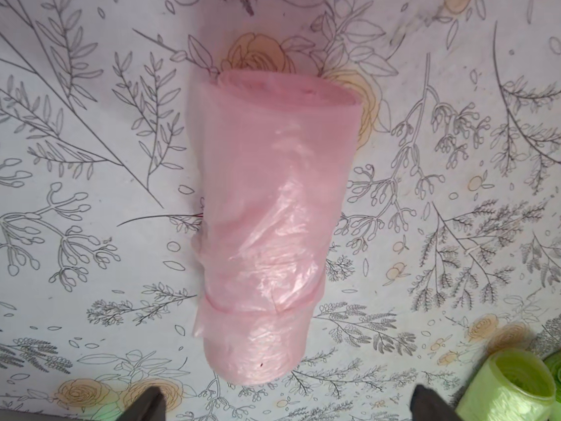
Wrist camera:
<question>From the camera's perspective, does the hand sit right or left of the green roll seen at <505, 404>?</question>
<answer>left</answer>
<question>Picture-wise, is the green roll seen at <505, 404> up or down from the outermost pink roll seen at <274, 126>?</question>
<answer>down</answer>
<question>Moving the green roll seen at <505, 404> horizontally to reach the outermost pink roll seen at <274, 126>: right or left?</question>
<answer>left</answer>
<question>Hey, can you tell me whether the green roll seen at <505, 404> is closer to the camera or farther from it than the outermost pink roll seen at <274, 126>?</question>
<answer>farther</answer>
